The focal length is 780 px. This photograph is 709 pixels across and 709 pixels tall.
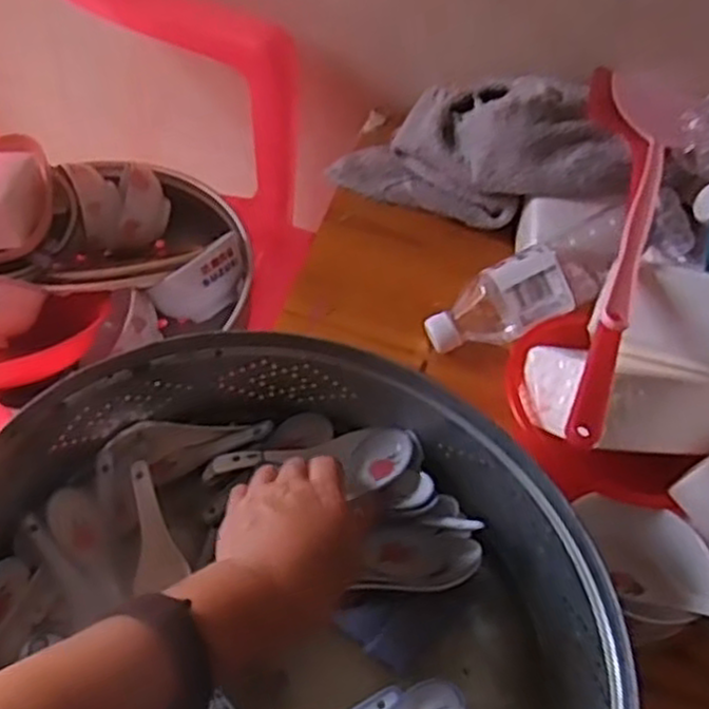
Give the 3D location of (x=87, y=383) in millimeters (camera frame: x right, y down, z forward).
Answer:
(-182, 20, 511)

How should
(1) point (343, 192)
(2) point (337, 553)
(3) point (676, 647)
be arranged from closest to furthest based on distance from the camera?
(2) point (337, 553)
(3) point (676, 647)
(1) point (343, 192)

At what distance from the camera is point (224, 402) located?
589 millimetres

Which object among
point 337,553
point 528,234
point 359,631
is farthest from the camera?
point 528,234

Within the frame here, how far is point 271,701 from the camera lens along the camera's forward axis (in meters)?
0.50

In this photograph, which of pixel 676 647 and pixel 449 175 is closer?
pixel 676 647

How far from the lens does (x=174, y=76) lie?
3.288ft

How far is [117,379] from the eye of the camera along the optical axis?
52.4 centimetres

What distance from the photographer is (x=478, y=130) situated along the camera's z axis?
0.73 m

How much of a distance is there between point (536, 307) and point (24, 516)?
1.393ft

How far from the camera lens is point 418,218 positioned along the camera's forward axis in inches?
30.25

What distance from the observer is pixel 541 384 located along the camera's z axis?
1.968ft

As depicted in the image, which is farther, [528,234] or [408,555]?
[528,234]

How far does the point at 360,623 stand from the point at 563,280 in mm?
316

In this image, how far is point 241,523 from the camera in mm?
458

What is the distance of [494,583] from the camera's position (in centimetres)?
56.8

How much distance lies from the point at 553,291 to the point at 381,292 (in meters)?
0.15

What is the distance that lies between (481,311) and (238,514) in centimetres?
29.9

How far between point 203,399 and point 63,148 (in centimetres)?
63.7

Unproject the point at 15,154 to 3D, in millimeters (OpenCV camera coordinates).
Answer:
(-326, -190, 733)

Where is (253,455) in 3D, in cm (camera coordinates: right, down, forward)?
(-7.7, 7.7, 57.9)

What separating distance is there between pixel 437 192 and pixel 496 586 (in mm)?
370

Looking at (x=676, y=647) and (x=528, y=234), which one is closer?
(x=676, y=647)
